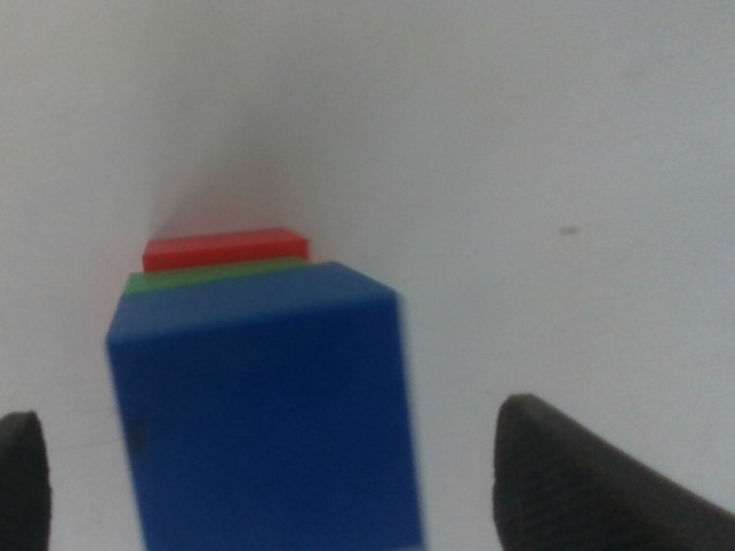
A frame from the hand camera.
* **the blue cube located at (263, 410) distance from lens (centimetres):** 16.2
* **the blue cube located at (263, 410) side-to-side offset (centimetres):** 0.3 to the left
